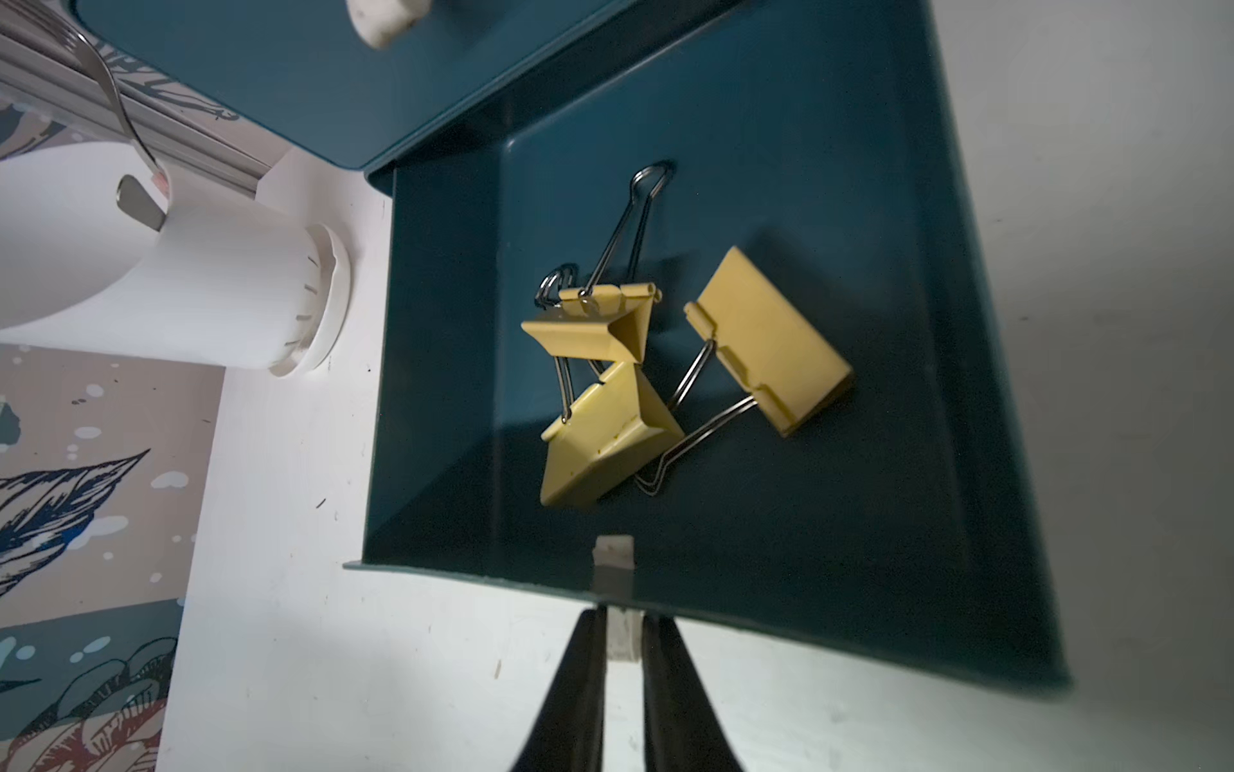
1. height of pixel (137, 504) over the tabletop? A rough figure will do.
Approx. 3 centimeters
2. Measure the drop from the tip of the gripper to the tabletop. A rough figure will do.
Approx. 6 centimeters
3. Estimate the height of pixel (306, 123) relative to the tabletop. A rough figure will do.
Approx. 10 centimeters
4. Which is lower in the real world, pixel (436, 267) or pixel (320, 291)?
Pixel (320, 291)
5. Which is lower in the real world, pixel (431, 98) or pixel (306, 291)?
Pixel (306, 291)
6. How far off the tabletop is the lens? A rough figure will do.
Approx. 15 centimeters
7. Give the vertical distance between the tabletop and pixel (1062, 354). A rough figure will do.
Approx. 0 centimeters
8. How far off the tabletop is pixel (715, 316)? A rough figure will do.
Approx. 2 centimeters
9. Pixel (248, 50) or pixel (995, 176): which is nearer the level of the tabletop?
Pixel (995, 176)
